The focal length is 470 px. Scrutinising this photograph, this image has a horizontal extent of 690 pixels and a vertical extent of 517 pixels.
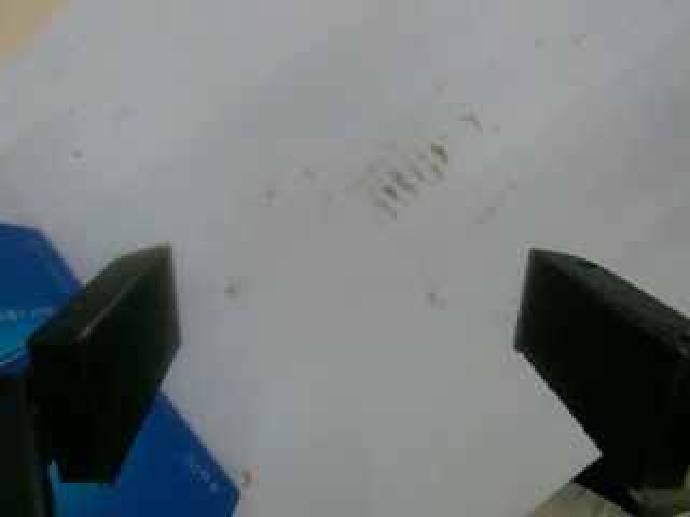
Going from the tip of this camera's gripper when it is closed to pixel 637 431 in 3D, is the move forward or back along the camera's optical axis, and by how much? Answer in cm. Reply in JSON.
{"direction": "back", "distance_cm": 3.8}

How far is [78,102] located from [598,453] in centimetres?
45.4

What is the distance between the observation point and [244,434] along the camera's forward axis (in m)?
0.332

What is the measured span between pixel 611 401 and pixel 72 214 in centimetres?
35.5

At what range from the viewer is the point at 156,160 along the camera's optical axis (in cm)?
33.4

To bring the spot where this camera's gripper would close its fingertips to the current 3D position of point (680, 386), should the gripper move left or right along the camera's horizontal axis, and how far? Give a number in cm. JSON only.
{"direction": "right", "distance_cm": 4.8}

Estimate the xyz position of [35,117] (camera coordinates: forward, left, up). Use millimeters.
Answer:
(330, 233, 107)

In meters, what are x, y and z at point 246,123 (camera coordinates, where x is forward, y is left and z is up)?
(0.338, 0.072, 0.099)

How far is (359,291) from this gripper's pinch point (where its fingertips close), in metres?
0.225

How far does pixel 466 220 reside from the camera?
344 millimetres

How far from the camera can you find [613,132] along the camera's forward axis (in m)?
0.351

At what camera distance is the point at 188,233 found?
13.13 inches

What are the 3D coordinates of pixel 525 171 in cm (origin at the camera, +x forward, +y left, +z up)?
(34.7, -12.8, 6.2)

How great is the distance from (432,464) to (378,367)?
0.258 feet

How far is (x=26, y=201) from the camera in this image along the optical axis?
12.93 inches

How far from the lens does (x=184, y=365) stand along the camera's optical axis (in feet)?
1.087

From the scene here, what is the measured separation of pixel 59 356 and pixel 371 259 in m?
0.282

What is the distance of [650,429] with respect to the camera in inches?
2.91

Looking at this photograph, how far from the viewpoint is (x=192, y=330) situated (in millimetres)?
332

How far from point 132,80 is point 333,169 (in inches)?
6.45

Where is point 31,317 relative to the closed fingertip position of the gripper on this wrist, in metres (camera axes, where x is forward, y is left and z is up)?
(0.130, 0.173, -0.025)

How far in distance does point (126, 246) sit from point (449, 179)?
240 mm
